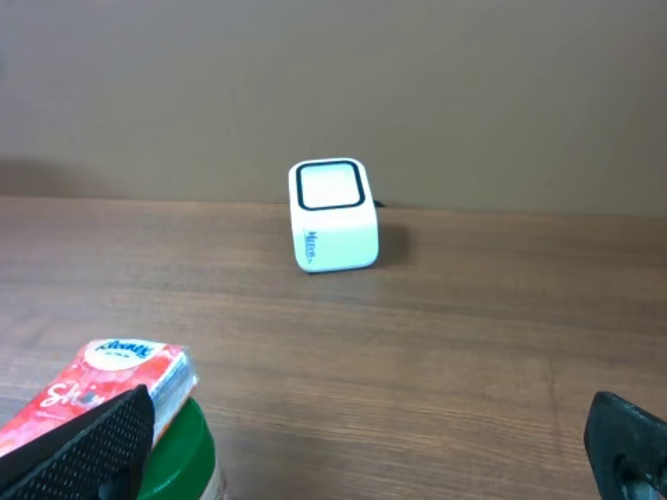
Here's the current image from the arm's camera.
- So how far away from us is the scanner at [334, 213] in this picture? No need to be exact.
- ~47 cm
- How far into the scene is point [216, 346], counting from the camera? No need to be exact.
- ~39 cm
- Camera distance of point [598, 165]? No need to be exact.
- ~53 cm
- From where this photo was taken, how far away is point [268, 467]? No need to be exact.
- ~28 cm
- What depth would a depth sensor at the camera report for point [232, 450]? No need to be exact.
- ~30 cm
